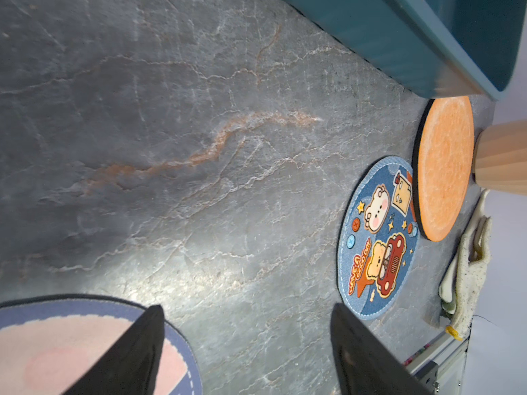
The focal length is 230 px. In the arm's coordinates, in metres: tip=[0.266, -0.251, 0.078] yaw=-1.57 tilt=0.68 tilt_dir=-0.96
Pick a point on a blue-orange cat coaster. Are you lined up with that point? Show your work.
Blue-orange cat coaster: pixel (378, 241)
Going straight down, the gripper lands at: (188, 264)
Error right in the picture ~ 0.223 m
Error up in the picture ~ -0.024 m, after correcting for the viewing angle (in raw pixels, the point is above the landing spot)
Picture right, in the arm's axes = (cos(yaw), sin(yaw)) = (cos(-1.57), sin(-1.57)) = (0.001, -1.000)
Picture up, in the arm's axes = (-sin(yaw), cos(yaw)) = (1.000, 0.001)
Move = error right * picture right + error up * picture up = 0.223 * (0.001, -1.000) + (-0.024) * (1.000, 0.001) = (-0.024, -0.223) m
Goal = tip + move = (0.266, -0.251) + (-0.024, -0.223) = (0.242, -0.474) m
Length of the move = sqrt((-0.024)**2 + (-0.223)**2) = 0.224 m
Lined up (within 0.02 m)? 0.224 >= 0.02, so no
